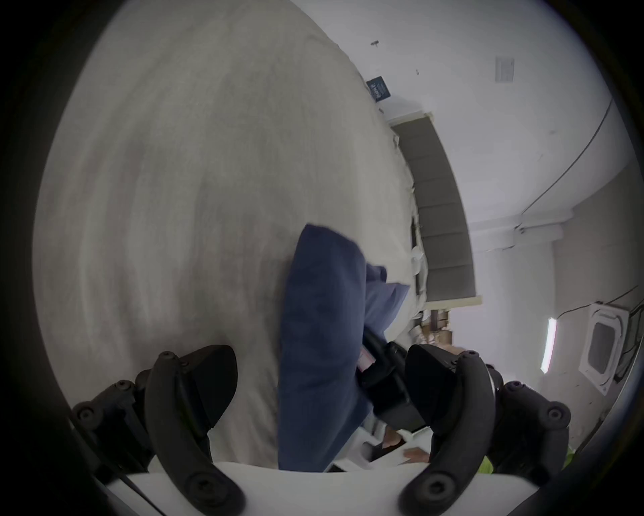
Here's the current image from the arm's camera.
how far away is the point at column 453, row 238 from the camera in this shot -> 31.2 inches
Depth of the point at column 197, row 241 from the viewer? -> 3.1 inches
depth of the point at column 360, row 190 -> 11.3 inches
